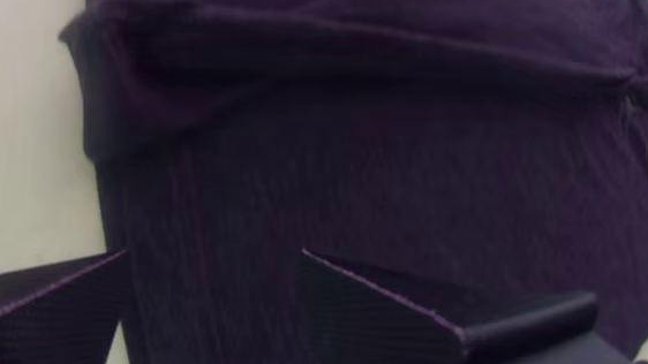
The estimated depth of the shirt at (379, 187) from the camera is 169 millimeters.
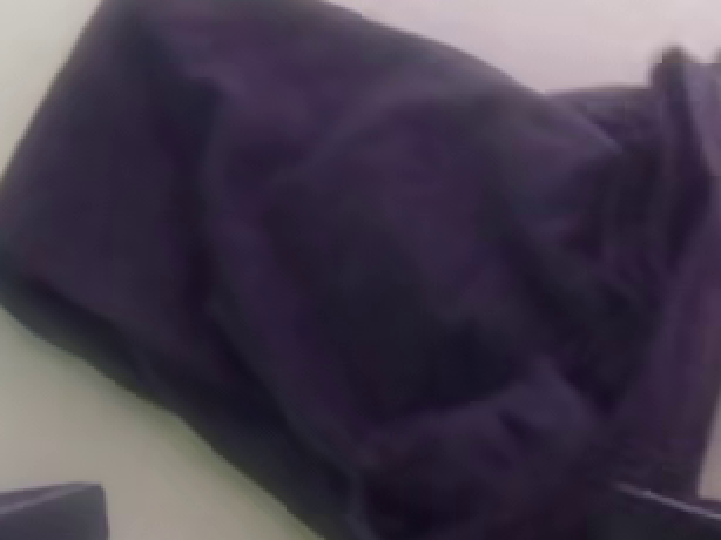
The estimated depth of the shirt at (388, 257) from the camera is 252 millimeters.
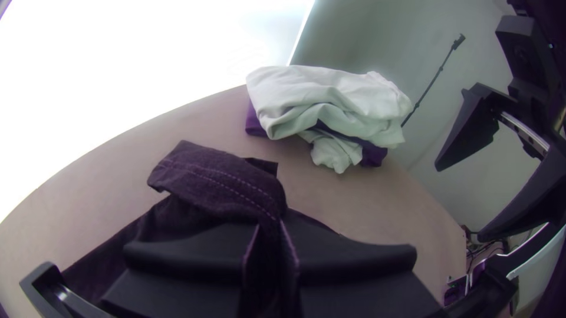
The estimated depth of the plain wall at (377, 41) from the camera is 1176 millimeters.
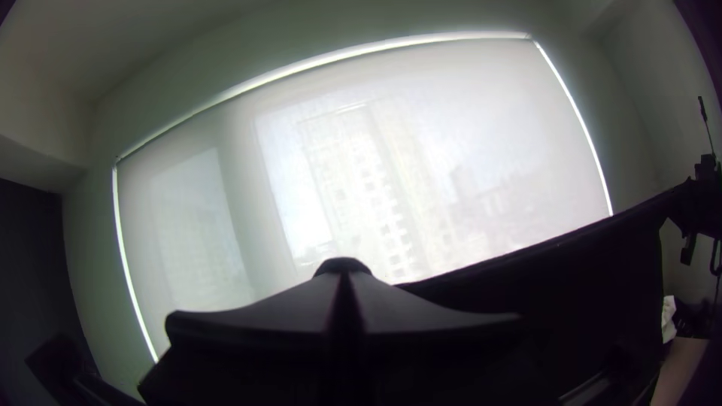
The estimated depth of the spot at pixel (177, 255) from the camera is 732 millimeters.
